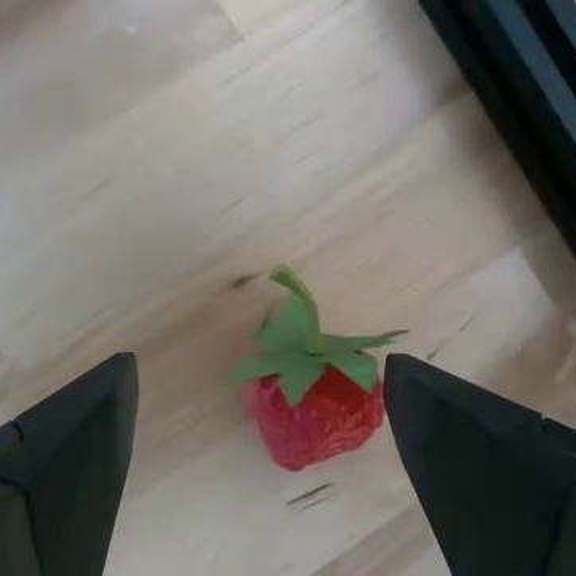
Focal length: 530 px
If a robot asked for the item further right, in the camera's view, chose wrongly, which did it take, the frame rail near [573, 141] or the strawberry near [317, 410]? The strawberry
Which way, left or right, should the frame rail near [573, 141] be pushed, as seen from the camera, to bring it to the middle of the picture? Left
